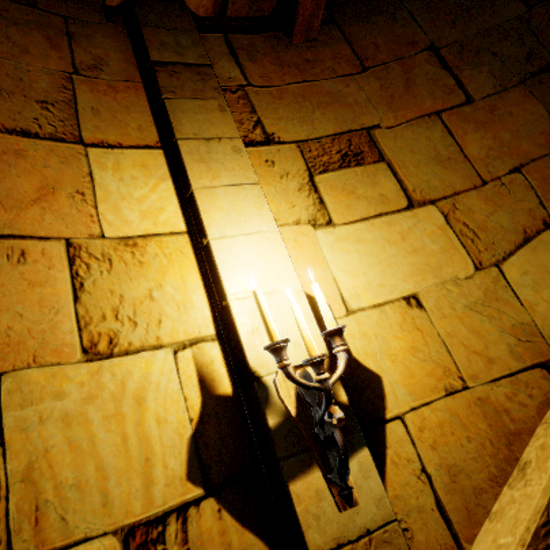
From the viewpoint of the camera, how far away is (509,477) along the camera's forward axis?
2447 millimetres

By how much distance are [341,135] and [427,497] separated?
7.75ft

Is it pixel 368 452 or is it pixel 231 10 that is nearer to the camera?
pixel 368 452

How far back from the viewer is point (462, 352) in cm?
283

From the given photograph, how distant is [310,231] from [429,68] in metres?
1.95

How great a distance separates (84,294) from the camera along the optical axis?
2014 mm

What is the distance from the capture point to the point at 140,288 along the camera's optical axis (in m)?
2.21

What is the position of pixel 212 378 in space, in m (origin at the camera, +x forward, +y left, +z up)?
(2.20, 0.32, -0.50)

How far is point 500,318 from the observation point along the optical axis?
117 inches

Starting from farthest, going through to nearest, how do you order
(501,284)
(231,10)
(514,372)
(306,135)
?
(231,10)
(306,135)
(501,284)
(514,372)

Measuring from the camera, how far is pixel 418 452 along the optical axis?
2.50 meters

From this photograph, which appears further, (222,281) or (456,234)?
(456,234)

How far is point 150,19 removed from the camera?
3.01 meters

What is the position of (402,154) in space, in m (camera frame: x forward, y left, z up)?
(3.35, -0.95, 0.93)

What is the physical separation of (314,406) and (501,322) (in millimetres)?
1465

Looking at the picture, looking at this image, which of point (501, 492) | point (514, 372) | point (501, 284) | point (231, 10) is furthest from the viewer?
point (231, 10)

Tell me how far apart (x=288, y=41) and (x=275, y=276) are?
2368 millimetres

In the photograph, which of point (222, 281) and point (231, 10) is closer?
point (222, 281)

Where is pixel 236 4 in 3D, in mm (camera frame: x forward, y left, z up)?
(3508, 332, 2352)

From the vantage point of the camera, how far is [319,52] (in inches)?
144

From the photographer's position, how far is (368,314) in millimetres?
2763

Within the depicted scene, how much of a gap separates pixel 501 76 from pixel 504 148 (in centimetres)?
68

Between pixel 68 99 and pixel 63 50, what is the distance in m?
0.47
